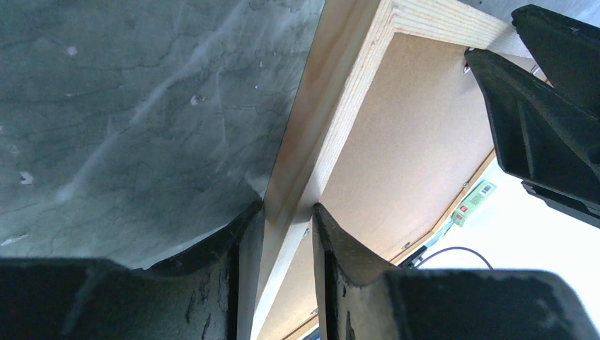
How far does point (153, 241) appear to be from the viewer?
0.117 meters

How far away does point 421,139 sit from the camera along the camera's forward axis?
20.9 cm

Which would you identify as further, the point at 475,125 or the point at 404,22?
the point at 475,125

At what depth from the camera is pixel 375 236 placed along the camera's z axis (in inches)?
11.98

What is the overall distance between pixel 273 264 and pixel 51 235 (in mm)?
95

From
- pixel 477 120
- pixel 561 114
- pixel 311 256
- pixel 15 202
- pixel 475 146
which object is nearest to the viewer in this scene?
pixel 15 202

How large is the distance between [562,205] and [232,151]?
0.595 ft

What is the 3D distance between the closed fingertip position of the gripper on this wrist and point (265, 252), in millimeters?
27

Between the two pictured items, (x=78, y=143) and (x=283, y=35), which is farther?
(x=283, y=35)

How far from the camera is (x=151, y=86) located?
0.081 m

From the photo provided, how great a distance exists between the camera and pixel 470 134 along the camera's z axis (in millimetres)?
294

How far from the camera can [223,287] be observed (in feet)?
0.231

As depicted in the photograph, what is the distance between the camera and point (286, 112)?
12.1 centimetres

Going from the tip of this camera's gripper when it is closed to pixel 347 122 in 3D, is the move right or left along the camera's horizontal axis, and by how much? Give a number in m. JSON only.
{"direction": "right", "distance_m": 0.025}

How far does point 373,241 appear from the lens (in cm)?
31.3

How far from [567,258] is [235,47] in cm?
89.5

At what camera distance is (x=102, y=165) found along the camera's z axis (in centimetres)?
8.5

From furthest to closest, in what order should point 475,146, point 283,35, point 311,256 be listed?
1. point 475,146
2. point 311,256
3. point 283,35

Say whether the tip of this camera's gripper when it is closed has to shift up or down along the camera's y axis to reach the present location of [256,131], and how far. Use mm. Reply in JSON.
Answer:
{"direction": "up", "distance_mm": 33}

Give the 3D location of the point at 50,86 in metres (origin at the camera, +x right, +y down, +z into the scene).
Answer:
(-0.055, -0.019, 0.066)

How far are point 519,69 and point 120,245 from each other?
197mm

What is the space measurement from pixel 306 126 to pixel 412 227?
33.0cm

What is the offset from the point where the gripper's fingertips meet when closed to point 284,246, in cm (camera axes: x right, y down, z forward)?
(-0.1, 1.9, 0.1)

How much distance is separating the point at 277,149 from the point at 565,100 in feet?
0.447

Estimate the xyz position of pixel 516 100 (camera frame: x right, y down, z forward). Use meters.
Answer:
(0.118, -0.038, 0.164)

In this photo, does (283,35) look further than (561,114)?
No

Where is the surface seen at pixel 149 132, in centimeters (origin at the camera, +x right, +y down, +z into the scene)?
(-4.3, -1.2, 8.8)
